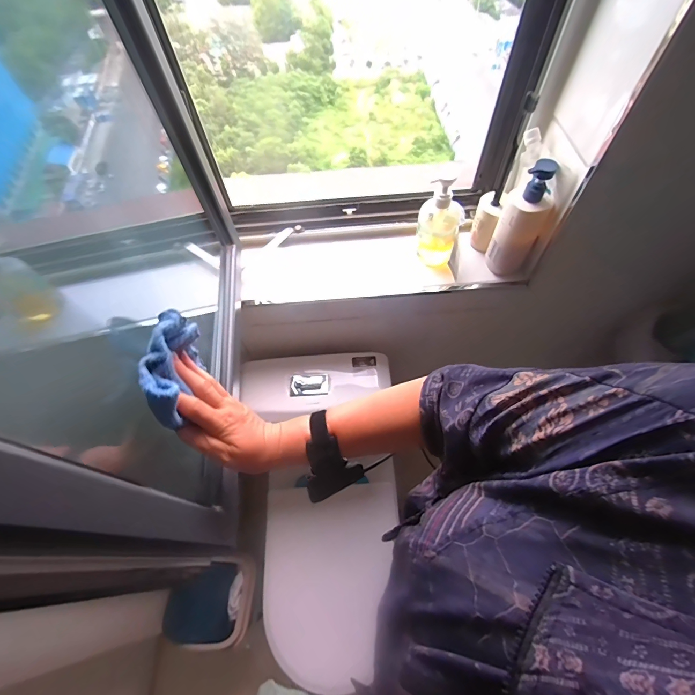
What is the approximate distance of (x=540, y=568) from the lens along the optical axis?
21.0 centimetres

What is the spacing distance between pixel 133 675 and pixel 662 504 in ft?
4.782

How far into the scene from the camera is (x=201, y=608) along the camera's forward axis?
3.046 feet

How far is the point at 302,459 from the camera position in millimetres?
398

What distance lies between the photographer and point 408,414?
38.3 centimetres

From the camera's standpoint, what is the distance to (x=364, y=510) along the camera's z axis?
36.82 inches

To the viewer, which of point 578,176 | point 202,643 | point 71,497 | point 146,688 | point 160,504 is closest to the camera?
point 71,497

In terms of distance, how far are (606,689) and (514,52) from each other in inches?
29.83

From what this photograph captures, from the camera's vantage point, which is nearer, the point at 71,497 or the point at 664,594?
the point at 664,594

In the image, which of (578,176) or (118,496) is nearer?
(118,496)

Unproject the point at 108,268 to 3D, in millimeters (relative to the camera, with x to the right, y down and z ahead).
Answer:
(-517, -170, 770)

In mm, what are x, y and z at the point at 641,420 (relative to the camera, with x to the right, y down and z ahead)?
(154, 38, 187)

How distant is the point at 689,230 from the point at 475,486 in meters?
0.573

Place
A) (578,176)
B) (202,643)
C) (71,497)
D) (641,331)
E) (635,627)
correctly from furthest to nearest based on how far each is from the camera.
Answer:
(202,643) → (641,331) → (578,176) → (71,497) → (635,627)

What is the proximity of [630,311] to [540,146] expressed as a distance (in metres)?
0.409

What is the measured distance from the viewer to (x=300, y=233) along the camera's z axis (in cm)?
77.6

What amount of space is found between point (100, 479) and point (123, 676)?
124.5 centimetres

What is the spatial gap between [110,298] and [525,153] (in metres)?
0.891

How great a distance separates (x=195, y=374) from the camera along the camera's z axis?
0.375m

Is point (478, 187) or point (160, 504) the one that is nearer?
point (160, 504)

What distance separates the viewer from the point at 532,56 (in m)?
0.548

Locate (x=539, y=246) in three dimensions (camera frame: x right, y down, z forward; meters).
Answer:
(0.360, -0.188, 0.666)

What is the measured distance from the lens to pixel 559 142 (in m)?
0.572
